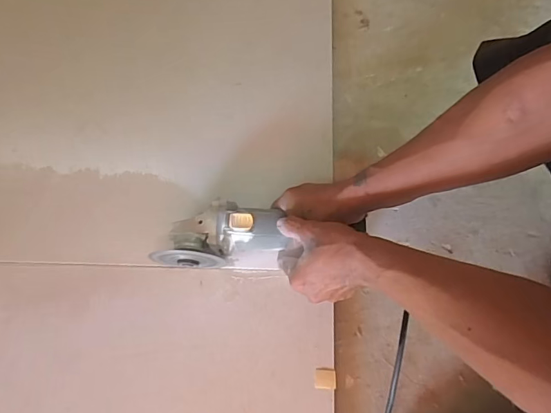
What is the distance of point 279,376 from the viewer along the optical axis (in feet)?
1.729

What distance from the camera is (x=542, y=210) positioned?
624 millimetres

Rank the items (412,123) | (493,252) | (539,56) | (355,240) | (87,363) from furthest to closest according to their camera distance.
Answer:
(412,123) → (493,252) → (87,363) → (355,240) → (539,56)

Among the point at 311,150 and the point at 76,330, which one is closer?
the point at 76,330

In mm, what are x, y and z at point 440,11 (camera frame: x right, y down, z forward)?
(320, -379, 805)

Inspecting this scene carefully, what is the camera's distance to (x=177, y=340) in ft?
1.792

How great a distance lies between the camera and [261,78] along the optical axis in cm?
71.0

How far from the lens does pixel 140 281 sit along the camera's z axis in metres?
0.587

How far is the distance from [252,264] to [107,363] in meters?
0.230

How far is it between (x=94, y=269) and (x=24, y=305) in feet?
0.353

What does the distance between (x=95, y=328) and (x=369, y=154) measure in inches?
19.11

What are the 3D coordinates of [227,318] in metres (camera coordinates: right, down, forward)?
(-0.065, 0.152, 0.557)

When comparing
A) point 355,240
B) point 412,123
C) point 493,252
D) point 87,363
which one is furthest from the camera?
point 412,123

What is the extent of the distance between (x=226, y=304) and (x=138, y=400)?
161 mm

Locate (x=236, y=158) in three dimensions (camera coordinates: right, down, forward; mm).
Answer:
(-62, -77, 660)

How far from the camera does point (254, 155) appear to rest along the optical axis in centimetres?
66.6

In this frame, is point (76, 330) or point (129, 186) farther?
point (129, 186)

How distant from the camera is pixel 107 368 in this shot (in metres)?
0.538

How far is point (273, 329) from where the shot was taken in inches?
21.76

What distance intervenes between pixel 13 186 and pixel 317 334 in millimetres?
532

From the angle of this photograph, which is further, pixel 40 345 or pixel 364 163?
pixel 364 163

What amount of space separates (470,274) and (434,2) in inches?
27.36

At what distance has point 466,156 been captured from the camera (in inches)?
15.26
